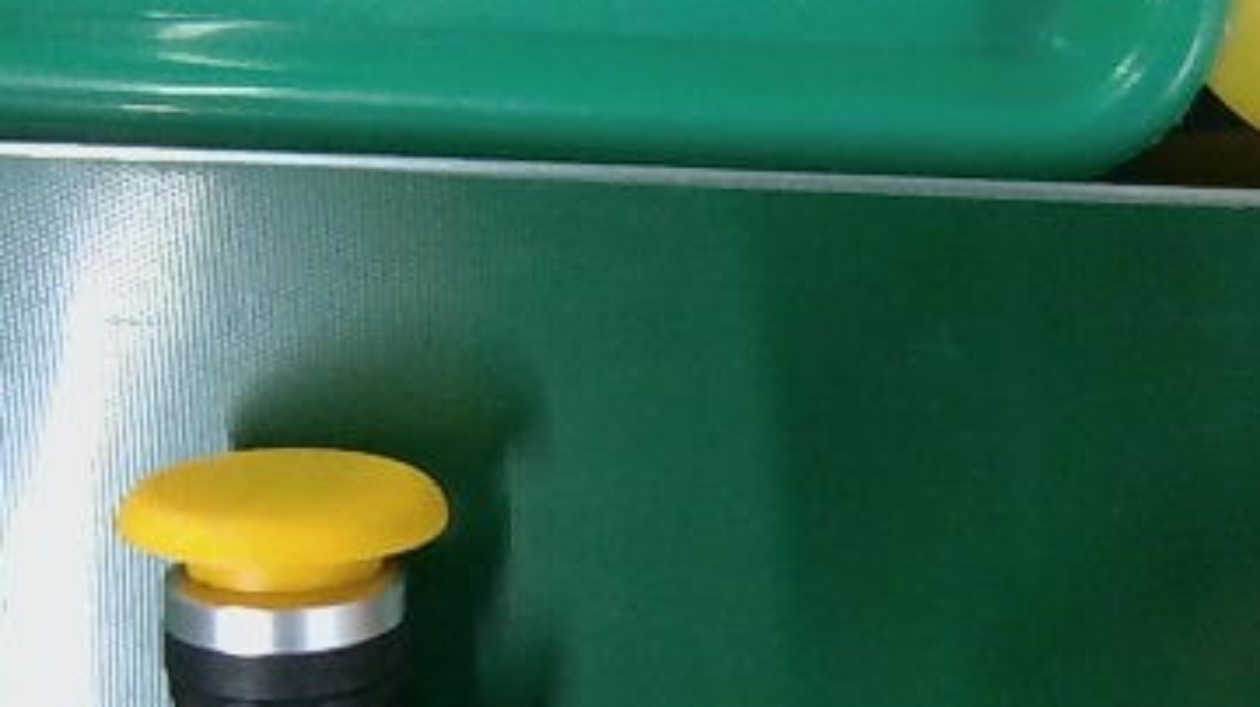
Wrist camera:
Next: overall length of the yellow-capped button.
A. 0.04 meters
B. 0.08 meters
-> A. 0.04 meters
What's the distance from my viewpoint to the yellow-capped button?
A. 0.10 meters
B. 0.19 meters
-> B. 0.19 meters
